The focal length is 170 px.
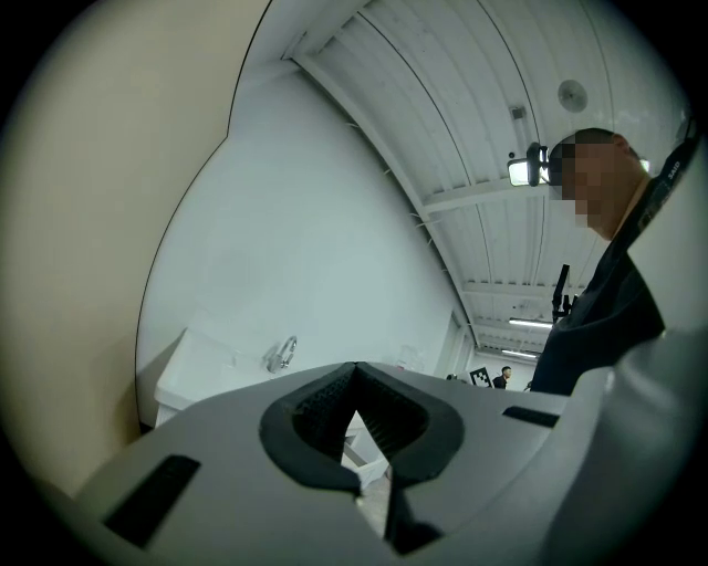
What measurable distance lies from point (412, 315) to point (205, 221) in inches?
84.19

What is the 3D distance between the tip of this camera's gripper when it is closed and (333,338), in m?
1.208

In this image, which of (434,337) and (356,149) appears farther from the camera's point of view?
(434,337)

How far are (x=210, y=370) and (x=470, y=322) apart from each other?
205.54 inches

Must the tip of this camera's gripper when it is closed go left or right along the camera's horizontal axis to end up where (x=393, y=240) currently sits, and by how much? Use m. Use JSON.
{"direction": "right", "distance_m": 0.399}

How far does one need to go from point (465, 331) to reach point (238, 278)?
17.531ft

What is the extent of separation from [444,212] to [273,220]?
6.489 ft

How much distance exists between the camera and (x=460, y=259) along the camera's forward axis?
2510 millimetres

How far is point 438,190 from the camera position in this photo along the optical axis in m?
1.671

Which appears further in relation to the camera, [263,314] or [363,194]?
[363,194]

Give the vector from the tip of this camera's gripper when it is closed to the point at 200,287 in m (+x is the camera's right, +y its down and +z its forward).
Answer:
(-0.793, -0.030, 0.569)

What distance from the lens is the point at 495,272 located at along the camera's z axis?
2320 millimetres

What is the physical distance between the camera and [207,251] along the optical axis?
693 mm

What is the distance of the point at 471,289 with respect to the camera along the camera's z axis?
2.821m

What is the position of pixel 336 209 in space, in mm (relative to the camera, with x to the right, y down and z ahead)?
(-137, -574, 1231)

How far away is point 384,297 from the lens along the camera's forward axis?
5.373ft

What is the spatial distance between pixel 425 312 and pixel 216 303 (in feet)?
7.696

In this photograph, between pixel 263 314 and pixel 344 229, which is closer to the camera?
pixel 263 314

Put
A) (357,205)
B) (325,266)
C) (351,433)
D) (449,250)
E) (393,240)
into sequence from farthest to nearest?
(449,250), (393,240), (357,205), (325,266), (351,433)

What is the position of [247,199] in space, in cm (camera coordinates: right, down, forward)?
(-61.6, -48.3, 80.7)

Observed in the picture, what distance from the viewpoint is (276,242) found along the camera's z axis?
37.23 inches

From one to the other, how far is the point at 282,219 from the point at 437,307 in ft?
8.449

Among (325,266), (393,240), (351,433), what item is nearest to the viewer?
(351,433)

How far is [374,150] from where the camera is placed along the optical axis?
59.10 inches

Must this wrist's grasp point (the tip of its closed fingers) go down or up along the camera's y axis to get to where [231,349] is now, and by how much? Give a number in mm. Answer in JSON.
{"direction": "down", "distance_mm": 320}

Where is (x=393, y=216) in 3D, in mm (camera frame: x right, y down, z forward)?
(417, -729, 1713)

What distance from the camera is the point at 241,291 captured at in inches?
32.52
